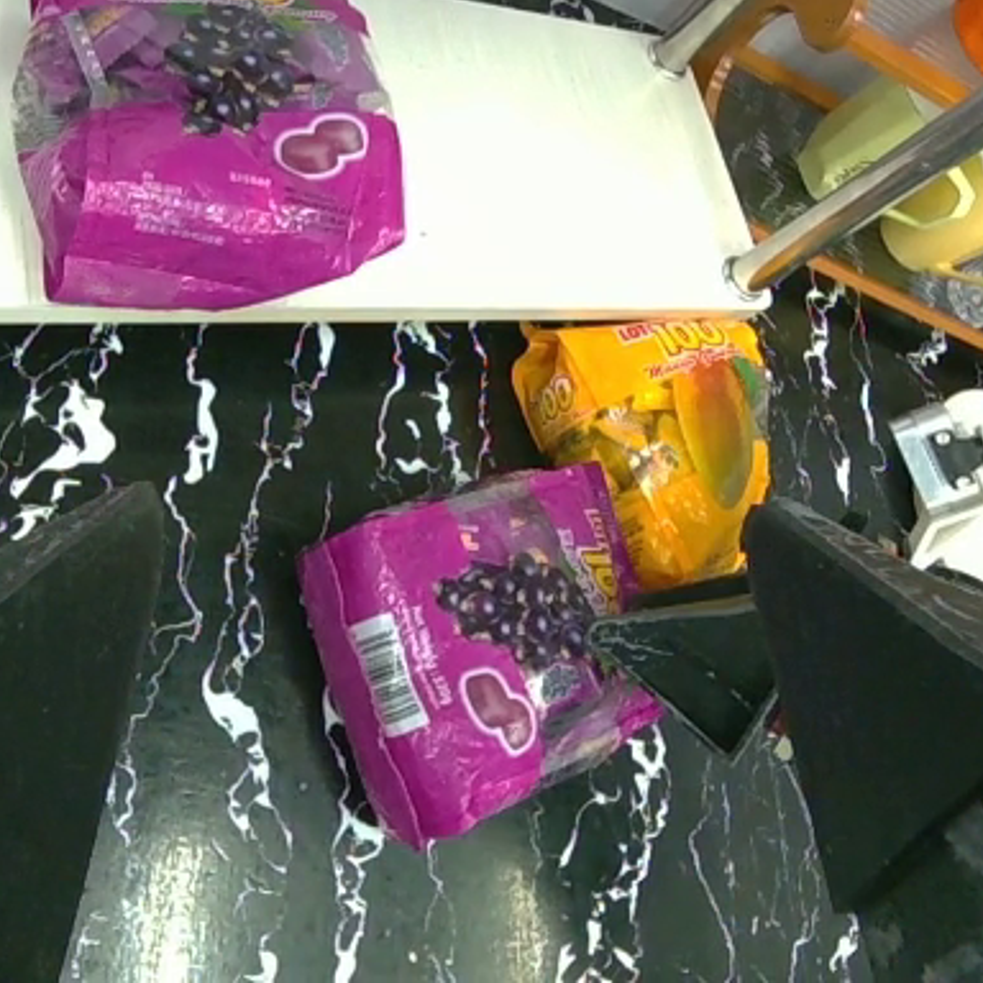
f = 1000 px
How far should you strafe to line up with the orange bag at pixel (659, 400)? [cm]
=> 9.6 centimetres to the right
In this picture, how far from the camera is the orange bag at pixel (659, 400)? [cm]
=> 51.3 centimetres
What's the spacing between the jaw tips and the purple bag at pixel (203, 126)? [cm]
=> 26.4 centimetres
